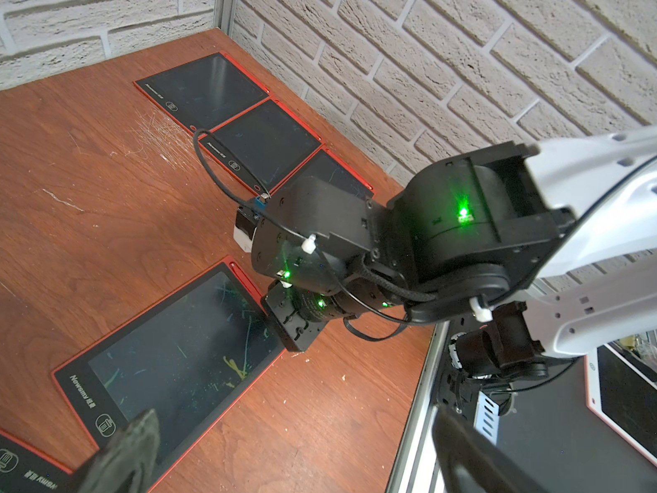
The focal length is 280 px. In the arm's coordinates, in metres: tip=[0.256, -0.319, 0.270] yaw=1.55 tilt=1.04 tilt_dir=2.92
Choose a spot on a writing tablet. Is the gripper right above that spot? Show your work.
Writing tablet: at (186, 356)
Spot straight below the gripper: (220, 429)
Offset right in the picture ≈ -0.047 m
Offset up in the picture ≈ 0.068 m
Picture right, in the arm's axes = (cos(yaw), sin(yaw)) = (cos(1.55), sin(1.55)) = (0.021, 1.000)
Picture up, in the arm's axes = (-sin(yaw), cos(yaw)) = (-1.000, 0.021)
Move = offset right * picture right + offset up * picture up = -0.047 * (0.021, 1.000) + 0.068 * (-1.000, 0.021) = (-0.069, -0.046) m
Target = tip + move = (0.256, -0.319) + (-0.069, -0.046) = (0.187, -0.365) m
Distance to move = sqrt((-0.069)^2 + (-0.046)^2) = 0.083 m
Lined up (within 0.02 m)? 0.083 >= 0.02, so no
